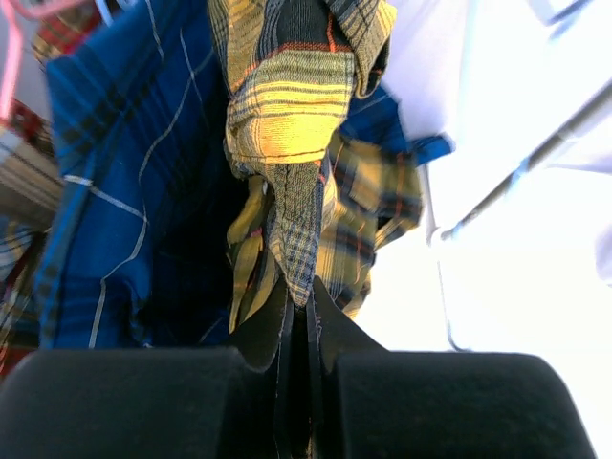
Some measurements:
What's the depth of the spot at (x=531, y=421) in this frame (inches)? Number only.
1.2
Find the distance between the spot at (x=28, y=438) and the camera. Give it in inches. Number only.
1.2
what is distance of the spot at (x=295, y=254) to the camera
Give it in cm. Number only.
11.4
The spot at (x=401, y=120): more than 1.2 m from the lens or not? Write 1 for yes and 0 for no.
0
